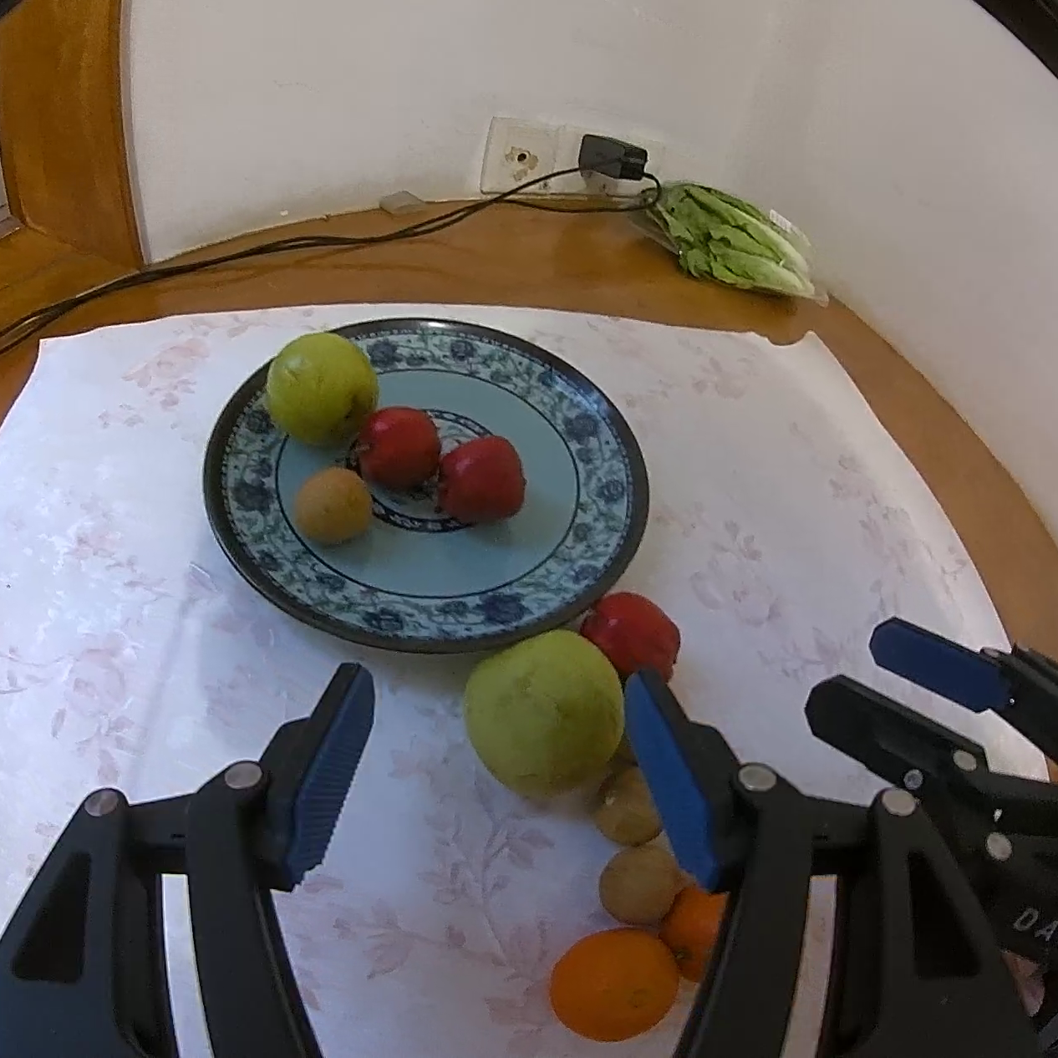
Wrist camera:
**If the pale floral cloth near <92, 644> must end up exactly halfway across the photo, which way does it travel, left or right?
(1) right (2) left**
1

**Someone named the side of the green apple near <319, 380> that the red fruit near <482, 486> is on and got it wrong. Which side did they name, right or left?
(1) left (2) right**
1

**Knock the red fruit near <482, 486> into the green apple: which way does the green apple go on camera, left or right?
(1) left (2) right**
1

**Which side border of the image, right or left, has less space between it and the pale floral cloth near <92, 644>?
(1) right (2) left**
2

